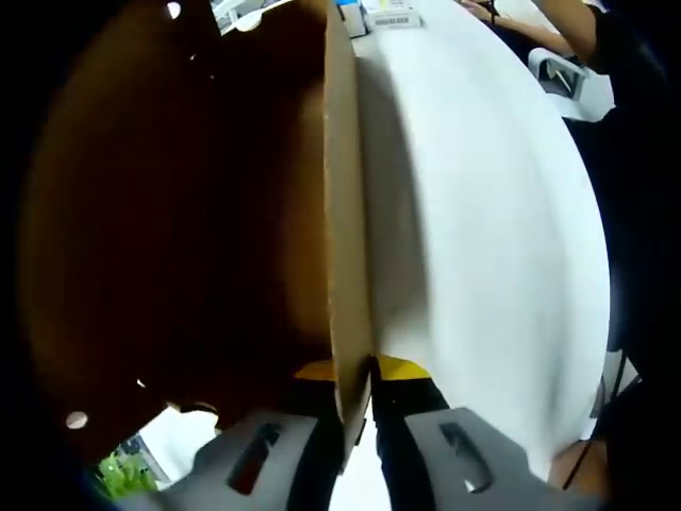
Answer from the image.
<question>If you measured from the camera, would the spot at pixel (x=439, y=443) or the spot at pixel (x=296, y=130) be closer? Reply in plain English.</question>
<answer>Should be the spot at pixel (x=439, y=443).</answer>
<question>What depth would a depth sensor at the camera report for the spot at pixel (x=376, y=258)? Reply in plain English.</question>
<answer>Its depth is about 15.1 cm.</answer>
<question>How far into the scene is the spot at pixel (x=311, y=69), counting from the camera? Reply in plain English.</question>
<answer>Roughly 16.3 cm.</answer>
